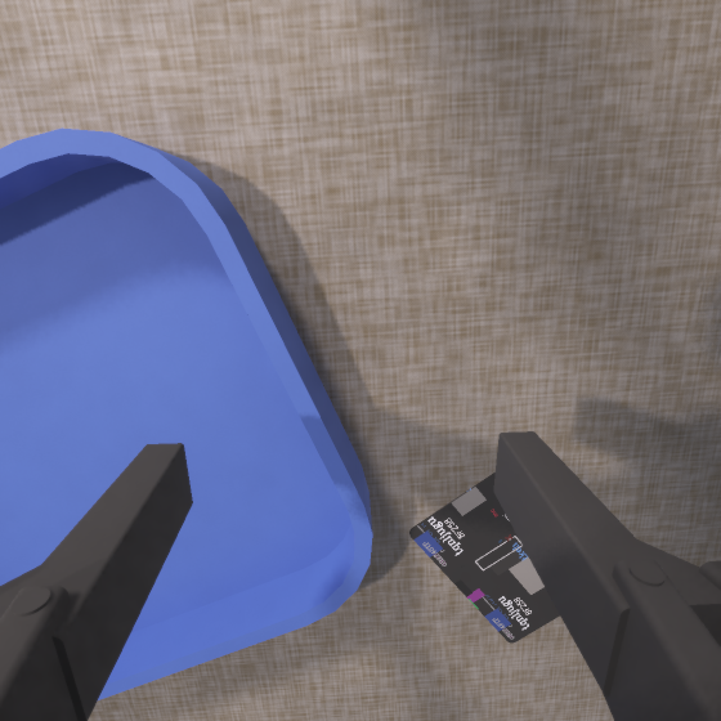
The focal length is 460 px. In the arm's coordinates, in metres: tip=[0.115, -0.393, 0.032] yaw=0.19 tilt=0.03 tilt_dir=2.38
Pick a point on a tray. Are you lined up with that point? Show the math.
Tray: pixel (165, 368)
Spot straight below the gripper: (345, 378)
Offset right in the picture ~ -0.069 m
Offset up in the picture ~ 0.007 m
Picture right, in the arm's axes = (cos(yaw), sin(yaw)) = (cos(0.19), sin(0.19)) = (0.982, 0.189)
Picture up, in the arm's axes = (-sin(yaw), cos(yaw)) = (-0.189, 0.982)
Move = offset right * picture right + offset up * picture up = -0.069 * (0.982, 0.189) + 0.007 * (-0.189, 0.982) = (-0.069, -0.006) m
Target = tip + move = (0.115, -0.393) + (-0.069, -0.006) = (0.046, -0.399) m
Distance to move = sqrt((-0.069)**2 + (-0.006)**2) = 0.069 m
Lined up (within 0.02 m)? 0.069 >= 0.02, so no
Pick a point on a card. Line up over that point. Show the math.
Card: pixel (487, 561)
Spot straight below the gripper: (345, 378)
Offset right in the picture ~ 0.063 m
Offset up in the picture ~ -0.091 m
Picture right, in the arm's axes = (cos(yaw), sin(yaw)) = (cos(0.19), sin(0.19)) = (0.982, 0.189)
Picture up, in the arm's axes = (-sin(yaw), cos(yaw)) = (-0.189, 0.982)
Move = offset right * picture right + offset up * picture up = 0.063 * (0.982, 0.189) + (-0.091) * (-0.189, 0.982) = (0.079, -0.077) m
Target = tip + move = (0.115, -0.393) + (0.079, -0.077) = (0.194, -0.470) m
Distance to move = sqrt(0.079**2 + (-0.077)**2) = 0.110 m
Already lined up (within 0.02 m)? 0.110 >= 0.02, so no
